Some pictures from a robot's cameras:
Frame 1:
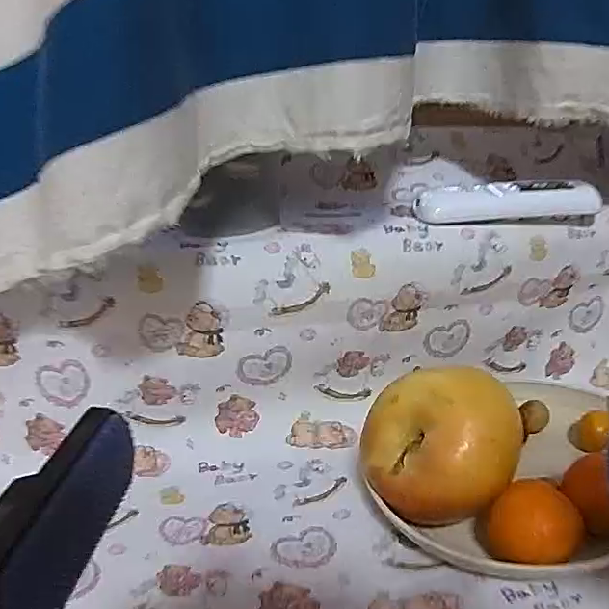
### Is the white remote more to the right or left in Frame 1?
right

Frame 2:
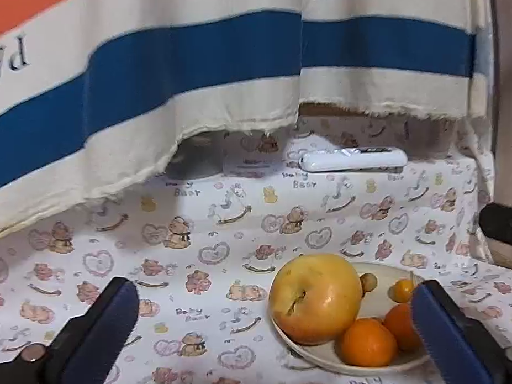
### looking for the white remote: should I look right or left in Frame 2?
right

